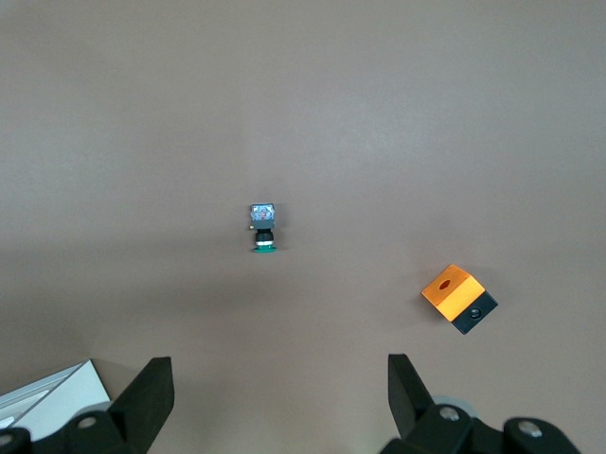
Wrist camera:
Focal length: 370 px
Q1. In this picture, how far from the camera is the point at (9, 306)?
A) 12.6in
B) 92.5in
C) 47.6in
D) 24.5in
A1. D) 24.5in

Q2. How far off is the point at (169, 138) from whoever took this picture?
A) 23.0in
B) 5.6in
C) 11.3in
D) 2.8in
A2. A) 23.0in

Q3. Compute the norm of the vector from the point at (406, 145) to the point at (454, 222).
A) 4.1in
B) 5.9in
A3. B) 5.9in

Q4. How far apart, point to point, are the point at (130, 269) and the point at (426, 331)?
A) 38.5in
B) 20.3in
C) 10.7in
D) 5.6in
A4. B) 20.3in

Q5. Please give distance of the point at (9, 306) from the point at (169, 138).
A) 8.7in
B) 29.1in
C) 15.9in
A5. C) 15.9in

Q6. Is the point at (134, 188) more than 50in from where the picture was taken?
A) No
B) Yes
A6. A) No

Q7. please estimate depth for the point at (130, 269)
A) 13.6in
B) 4.3in
C) 7.7in
D) 24.1in
A7. D) 24.1in

